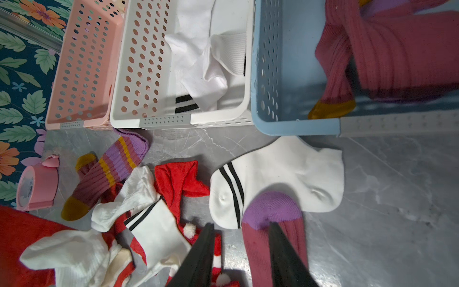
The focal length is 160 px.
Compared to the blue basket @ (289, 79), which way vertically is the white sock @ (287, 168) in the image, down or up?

down

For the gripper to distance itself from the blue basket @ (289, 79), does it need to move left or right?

left

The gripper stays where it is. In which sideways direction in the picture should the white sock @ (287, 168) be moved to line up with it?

left

